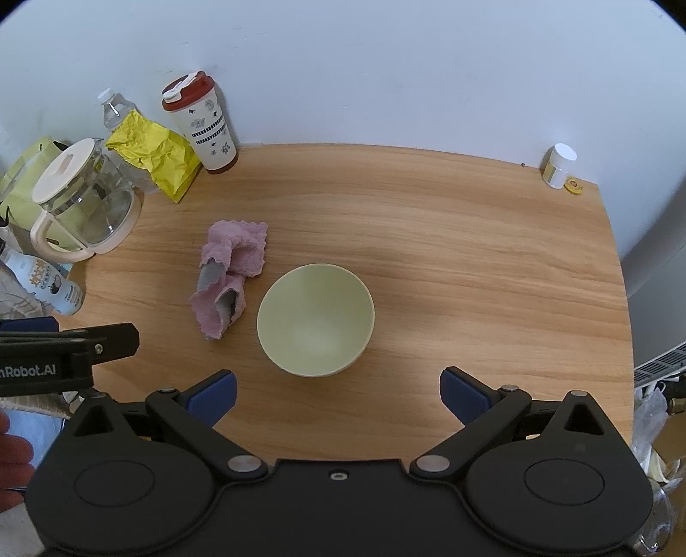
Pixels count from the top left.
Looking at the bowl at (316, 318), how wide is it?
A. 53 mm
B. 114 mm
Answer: B
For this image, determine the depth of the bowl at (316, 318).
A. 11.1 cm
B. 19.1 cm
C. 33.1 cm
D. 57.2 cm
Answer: C
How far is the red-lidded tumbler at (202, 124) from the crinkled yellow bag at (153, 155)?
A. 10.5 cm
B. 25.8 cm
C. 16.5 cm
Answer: A
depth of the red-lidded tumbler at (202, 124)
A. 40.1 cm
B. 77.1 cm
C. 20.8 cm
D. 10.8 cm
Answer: A
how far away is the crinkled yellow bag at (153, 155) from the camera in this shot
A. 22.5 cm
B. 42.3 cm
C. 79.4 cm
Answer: B
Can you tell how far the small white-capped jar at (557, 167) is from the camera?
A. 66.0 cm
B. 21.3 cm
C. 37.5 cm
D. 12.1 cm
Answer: C
